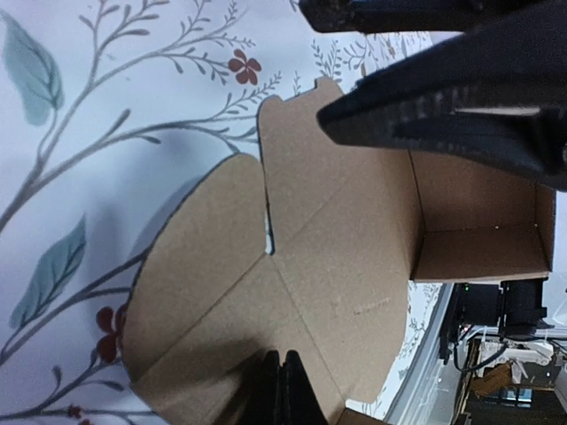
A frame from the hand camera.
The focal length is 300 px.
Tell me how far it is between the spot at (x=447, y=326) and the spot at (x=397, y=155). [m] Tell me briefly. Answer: That's roughly 0.252 m.
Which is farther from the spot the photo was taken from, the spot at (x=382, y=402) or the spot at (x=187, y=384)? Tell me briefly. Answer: It would be the spot at (x=382, y=402).
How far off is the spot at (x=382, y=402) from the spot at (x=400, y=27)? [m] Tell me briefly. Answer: Roughly 0.222 m in a straight line.
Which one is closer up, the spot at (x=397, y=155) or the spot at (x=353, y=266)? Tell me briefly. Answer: It looks like the spot at (x=353, y=266) is nearer.
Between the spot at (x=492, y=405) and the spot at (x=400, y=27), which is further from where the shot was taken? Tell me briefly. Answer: The spot at (x=492, y=405).
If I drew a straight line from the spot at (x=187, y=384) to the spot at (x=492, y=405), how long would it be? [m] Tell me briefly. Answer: It's about 4.479 m.
